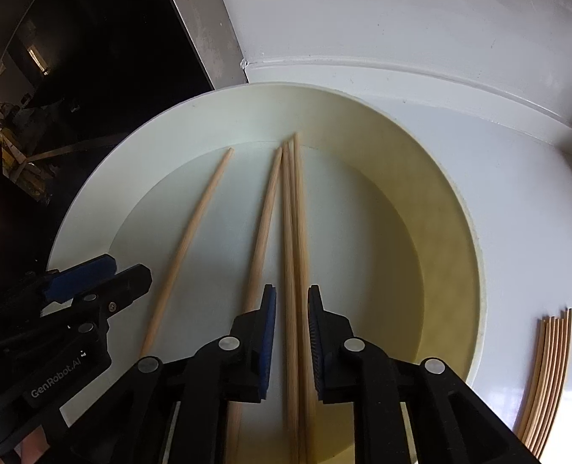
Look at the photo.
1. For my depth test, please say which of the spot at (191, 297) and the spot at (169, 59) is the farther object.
spot at (169, 59)
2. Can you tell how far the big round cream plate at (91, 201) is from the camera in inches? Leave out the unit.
7.1
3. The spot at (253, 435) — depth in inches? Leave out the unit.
4.7
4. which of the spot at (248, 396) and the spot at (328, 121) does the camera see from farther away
spot at (328, 121)
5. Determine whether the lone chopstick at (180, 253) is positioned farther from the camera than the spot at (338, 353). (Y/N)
Y
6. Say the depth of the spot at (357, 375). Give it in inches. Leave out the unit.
2.6
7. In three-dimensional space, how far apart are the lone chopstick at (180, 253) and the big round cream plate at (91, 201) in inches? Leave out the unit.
4.0
